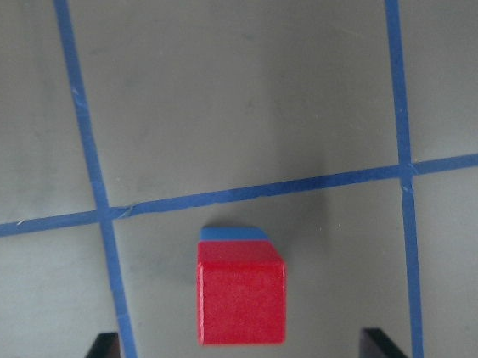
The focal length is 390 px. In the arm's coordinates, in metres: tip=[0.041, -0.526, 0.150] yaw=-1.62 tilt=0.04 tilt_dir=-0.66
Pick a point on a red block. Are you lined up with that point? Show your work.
Red block: pixel (241, 273)
Going straight down, the gripper lands at: (228, 296)
Error right in the picture ≈ 0.007 m
Error up in the picture ≈ 0.012 m
Picture right, in the arm's axes = (cos(yaw), sin(yaw)) = (cos(-1.62), sin(-1.62)) = (-0.049, -0.999)
Picture up, in the arm's axes = (-sin(yaw), cos(yaw)) = (0.999, -0.049)
Move = error right * picture right + error up * picture up = 0.007 * (-0.049, -0.999) + 0.012 * (0.999, -0.049) = (0.012, -0.008) m
Goal = tip + move = (0.041, -0.526) + (0.012, -0.008) = (0.053, -0.534) m
Distance to move = sqrt(0.012^2 + (-0.008)^2) = 0.014 m
Lined up (within 0.02 m)? 0.014 < 0.02, so yes
